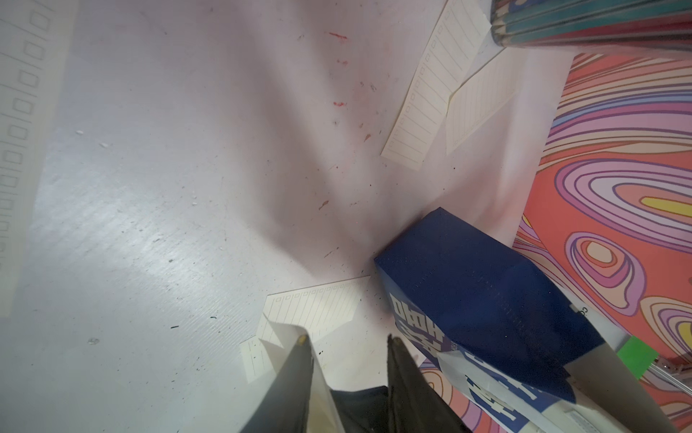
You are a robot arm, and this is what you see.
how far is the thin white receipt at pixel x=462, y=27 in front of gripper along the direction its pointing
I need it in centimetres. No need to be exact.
Approx. 19 cm.
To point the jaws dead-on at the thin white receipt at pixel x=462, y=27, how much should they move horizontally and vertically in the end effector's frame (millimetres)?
Go 100 mm to the right and 127 mm up.
